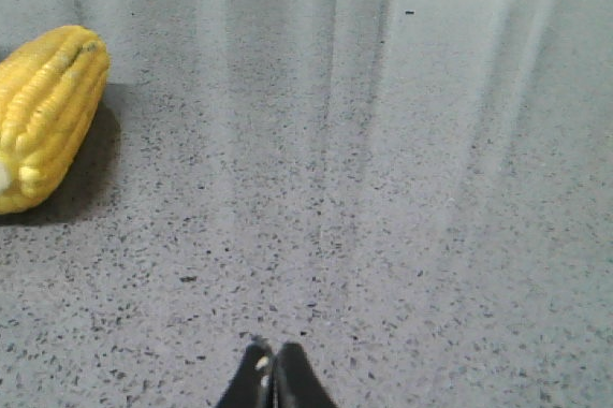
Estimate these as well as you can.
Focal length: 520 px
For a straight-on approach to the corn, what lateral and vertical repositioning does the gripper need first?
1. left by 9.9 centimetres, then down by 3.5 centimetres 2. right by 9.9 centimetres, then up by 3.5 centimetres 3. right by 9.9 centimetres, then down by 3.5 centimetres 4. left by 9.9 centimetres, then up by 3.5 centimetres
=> 4
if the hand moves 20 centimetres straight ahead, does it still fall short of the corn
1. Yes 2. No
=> 2
